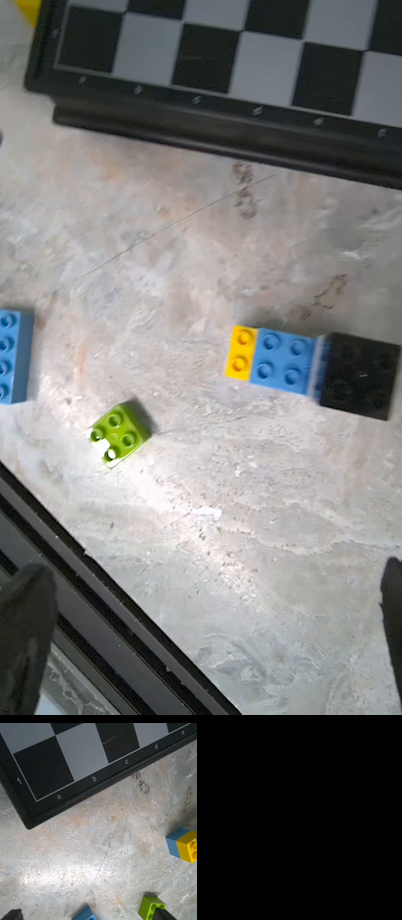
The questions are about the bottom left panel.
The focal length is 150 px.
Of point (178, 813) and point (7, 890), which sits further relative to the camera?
point (178, 813)

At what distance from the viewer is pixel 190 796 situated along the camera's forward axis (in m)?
0.259

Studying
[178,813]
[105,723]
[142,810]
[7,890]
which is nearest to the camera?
[105,723]

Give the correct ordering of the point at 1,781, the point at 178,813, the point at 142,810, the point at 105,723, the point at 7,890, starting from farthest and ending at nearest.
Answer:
the point at 178,813, the point at 142,810, the point at 7,890, the point at 105,723, the point at 1,781

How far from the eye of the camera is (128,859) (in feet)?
0.756

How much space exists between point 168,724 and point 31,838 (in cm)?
19.5

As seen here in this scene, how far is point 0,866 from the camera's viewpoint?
0.165 meters

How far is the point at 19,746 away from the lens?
12.6cm

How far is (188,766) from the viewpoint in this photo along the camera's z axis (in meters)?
0.249

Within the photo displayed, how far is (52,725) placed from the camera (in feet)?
0.438

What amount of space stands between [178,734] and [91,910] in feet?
0.767

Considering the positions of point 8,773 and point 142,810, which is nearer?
point 8,773

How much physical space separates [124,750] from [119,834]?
0.104m

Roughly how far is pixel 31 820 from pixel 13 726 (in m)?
0.073

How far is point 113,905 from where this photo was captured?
23.1 centimetres

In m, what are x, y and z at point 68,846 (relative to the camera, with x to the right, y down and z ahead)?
(-0.040, 0.031, 0.193)

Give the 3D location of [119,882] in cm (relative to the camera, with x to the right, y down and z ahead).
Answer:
(3.2, 8.7, 23.1)

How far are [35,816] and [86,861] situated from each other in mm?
98

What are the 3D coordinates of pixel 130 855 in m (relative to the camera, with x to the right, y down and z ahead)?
(0.047, 0.049, 0.231)

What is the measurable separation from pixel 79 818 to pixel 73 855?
0.047 m

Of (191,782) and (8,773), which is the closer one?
(8,773)

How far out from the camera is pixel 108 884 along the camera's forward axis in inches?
8.81

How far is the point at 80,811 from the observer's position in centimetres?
19.3
